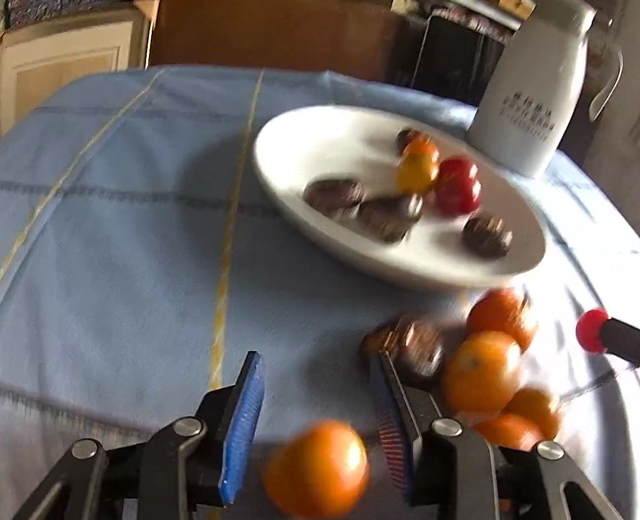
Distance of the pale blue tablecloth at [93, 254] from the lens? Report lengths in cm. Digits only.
18.7
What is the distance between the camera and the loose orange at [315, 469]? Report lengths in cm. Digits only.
10.0
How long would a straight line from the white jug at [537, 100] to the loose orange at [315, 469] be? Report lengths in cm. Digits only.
49.6
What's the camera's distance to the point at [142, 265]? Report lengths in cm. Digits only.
19.1
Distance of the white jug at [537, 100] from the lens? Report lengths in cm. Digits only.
37.3
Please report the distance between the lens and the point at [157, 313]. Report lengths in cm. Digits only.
17.1
